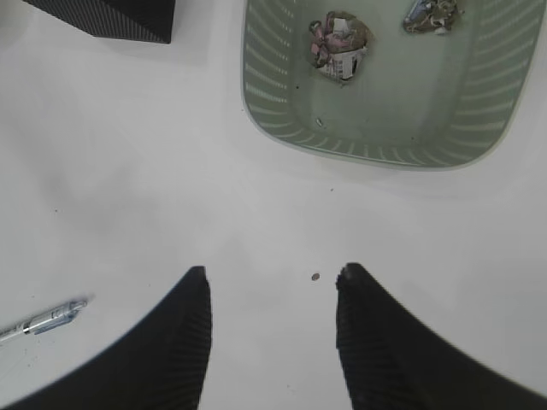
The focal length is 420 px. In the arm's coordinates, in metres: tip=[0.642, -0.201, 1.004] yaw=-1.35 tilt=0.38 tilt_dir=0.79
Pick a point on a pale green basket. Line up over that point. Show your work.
Pale green basket: pixel (504, 27)
Where the gripper would land: (322, 192)
Offset right in the picture ≈ 0.111 m
Offset up in the picture ≈ 0.107 m
Picture right, in the arm's axes = (cos(yaw), sin(yaw)) = (cos(-1.35), sin(-1.35)) = (0.219, -0.976)
Picture up, in the arm's axes = (-sin(yaw), cos(yaw)) = (0.976, 0.219)
Move = offset right × picture right + offset up × picture up = 0.111 × (0.219, -0.976) + 0.107 × (0.976, 0.219) = (0.129, -0.085) m
New position = tip + move = (0.642, -0.201) + (0.129, -0.085) = (0.771, -0.286) m
Distance to move = √(0.129² + (-0.085)²) = 0.154 m
Already lined up (within 0.02 m)? 0.154 ≥ 0.02, so no
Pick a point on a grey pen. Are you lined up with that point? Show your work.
Grey pen: pixel (63, 313)
Where the gripper would land: (322, 192)
Offset right in the picture ≈ -0.222 m
Offset up in the picture ≈ -0.110 m
Picture right, in the arm's axes = (cos(yaw), sin(yaw)) = (cos(-1.35), sin(-1.35)) = (0.219, -0.976)
Picture up, in the arm's axes = (-sin(yaw), cos(yaw)) = (0.976, 0.219)
Move = offset right × picture right + offset up × picture up = -0.222 × (0.219, -0.976) + (-0.110) × (0.976, 0.219) = (-0.156, 0.193) m
New position = tip + move = (0.642, -0.201) + (-0.156, 0.193) = (0.486, -0.008) m
Distance to move = √((-0.156)² + 0.193²) = 0.248 m
Lined up (within 0.02 m)? 0.248 ≥ 0.02, so no
